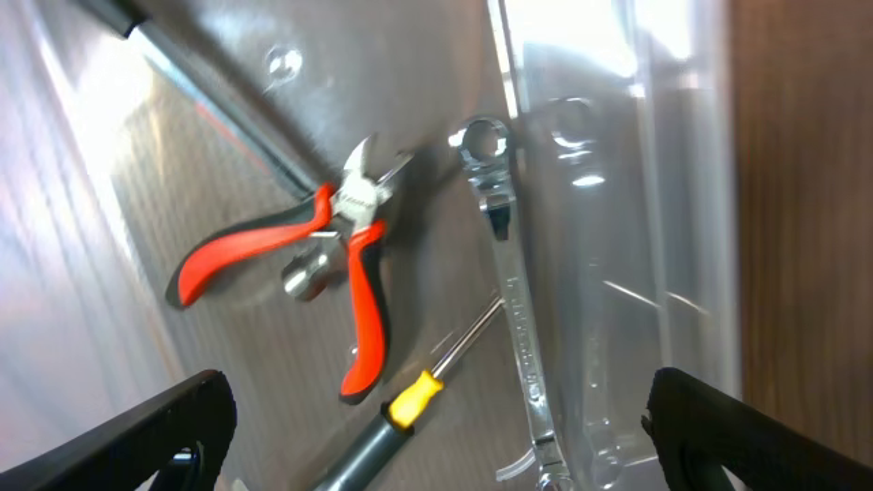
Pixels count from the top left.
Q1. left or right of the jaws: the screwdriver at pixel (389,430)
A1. Hmm, left.

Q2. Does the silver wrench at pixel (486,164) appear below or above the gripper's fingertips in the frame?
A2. The silver wrench at pixel (486,164) appears above the gripper's fingertips in the frame.

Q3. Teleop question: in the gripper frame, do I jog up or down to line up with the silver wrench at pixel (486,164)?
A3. Go up.

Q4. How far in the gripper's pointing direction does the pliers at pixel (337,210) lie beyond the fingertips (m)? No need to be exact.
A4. 0.08 m.

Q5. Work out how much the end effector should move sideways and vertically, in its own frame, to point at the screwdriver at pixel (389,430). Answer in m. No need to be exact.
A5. You'd move 0.02 m to the left and 0.08 m down.

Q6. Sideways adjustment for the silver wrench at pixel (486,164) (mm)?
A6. Roughly 20 mm to the right.

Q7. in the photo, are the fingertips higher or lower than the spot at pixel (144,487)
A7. In the photo, the fingertips appear higher than the spot at pixel (144,487).

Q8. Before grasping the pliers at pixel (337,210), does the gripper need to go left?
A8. yes

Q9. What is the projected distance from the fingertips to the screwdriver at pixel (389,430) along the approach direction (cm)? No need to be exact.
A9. Something like 7 cm.

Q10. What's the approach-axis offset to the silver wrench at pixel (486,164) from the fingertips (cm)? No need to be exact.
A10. About 10 cm, forward only.

